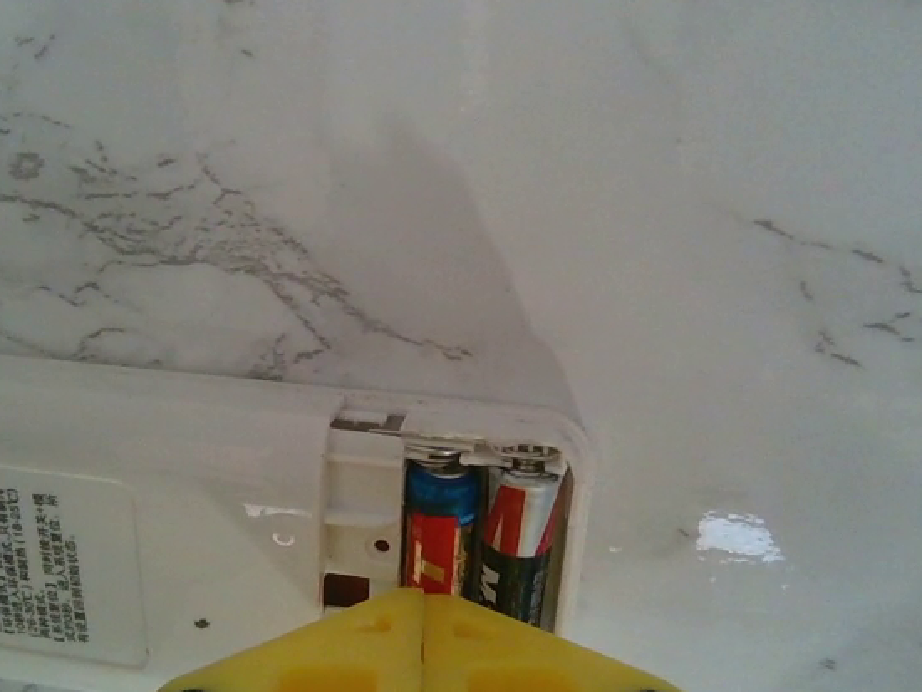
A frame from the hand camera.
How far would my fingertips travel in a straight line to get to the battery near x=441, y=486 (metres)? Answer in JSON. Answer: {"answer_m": 0.021}
